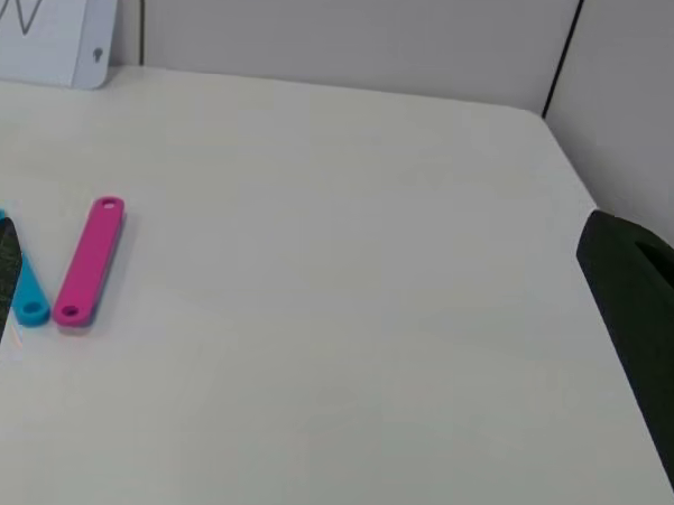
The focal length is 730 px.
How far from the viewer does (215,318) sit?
15.67 inches

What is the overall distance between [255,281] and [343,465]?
14.4cm

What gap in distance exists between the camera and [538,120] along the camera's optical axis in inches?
28.37

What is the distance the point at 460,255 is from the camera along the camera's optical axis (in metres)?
0.492

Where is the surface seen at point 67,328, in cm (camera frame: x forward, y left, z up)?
(37.2, 14.3, -4.0)

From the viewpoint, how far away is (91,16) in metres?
0.640

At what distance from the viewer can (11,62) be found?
62.9 centimetres

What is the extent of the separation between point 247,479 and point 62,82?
1.511 feet

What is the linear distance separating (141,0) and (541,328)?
0.470 metres

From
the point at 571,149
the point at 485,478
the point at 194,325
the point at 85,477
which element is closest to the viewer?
the point at 85,477

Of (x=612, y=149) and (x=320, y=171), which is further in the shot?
(x=612, y=149)

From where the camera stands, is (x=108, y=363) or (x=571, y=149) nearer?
(x=108, y=363)

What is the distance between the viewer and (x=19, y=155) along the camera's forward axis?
52.1 cm

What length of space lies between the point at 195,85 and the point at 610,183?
37.0cm

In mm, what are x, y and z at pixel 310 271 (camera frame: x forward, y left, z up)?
(450, 18, -12)

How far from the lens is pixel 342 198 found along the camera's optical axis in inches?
21.04

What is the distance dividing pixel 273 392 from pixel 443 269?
0.164 meters

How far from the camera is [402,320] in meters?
0.422

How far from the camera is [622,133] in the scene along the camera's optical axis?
2.014ft

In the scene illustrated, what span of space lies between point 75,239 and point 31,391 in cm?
13.6

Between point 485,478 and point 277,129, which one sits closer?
point 485,478

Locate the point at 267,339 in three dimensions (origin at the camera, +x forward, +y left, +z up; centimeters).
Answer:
(39.0, 3.8, -4.7)

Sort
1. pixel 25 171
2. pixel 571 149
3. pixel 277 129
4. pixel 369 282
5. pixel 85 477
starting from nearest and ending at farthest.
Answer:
pixel 85 477
pixel 369 282
pixel 25 171
pixel 277 129
pixel 571 149
